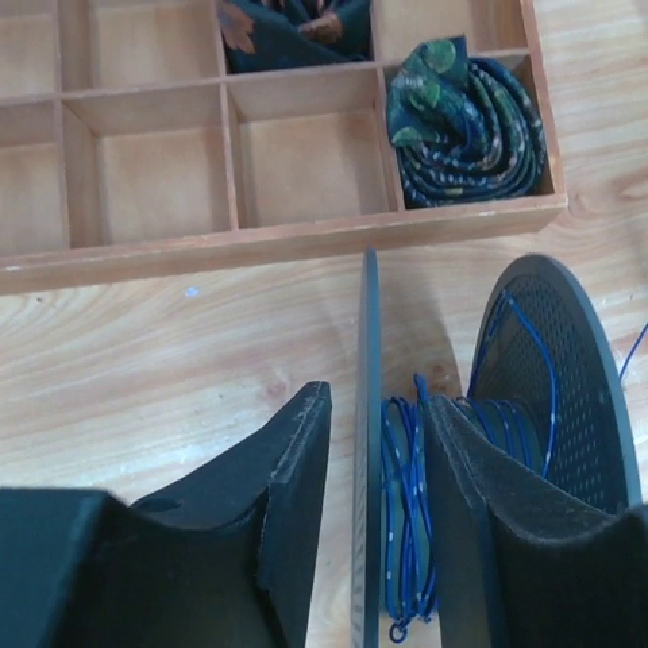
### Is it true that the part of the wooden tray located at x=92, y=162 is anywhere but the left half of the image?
No

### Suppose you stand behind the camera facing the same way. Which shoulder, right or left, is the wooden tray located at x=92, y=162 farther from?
Right

